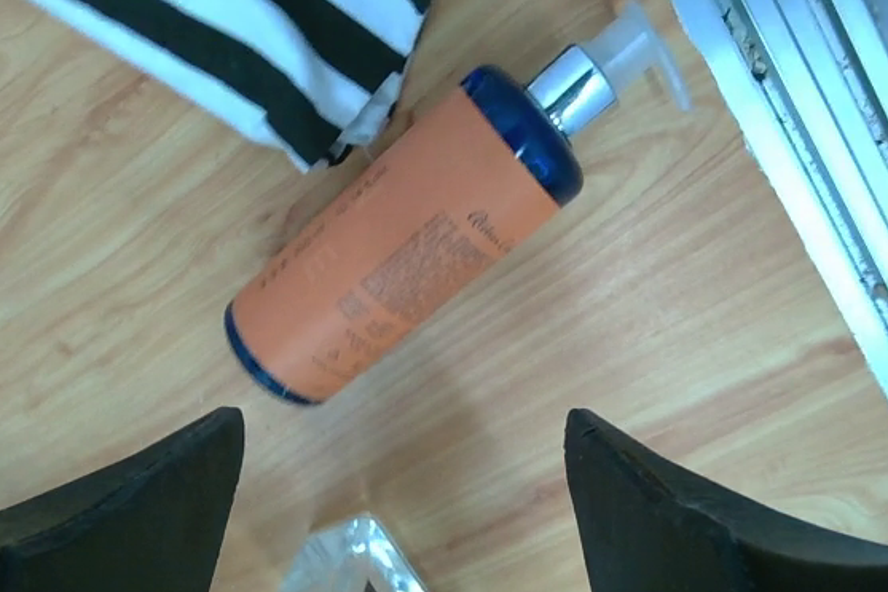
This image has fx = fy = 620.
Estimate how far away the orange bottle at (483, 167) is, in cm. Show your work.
Physical span ≈ 18.7 cm
Endpoints: (243, 365), (653, 29)
Apparent span = √((653 − 243)² + (365 − 29)²) = 530 px
Depth = focal length × physical span ÷ apparent span = 620 × 18.7 ÷ 530 = 21.9 cm
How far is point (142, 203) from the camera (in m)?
0.271
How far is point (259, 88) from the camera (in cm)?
22.7
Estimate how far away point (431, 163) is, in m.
0.197
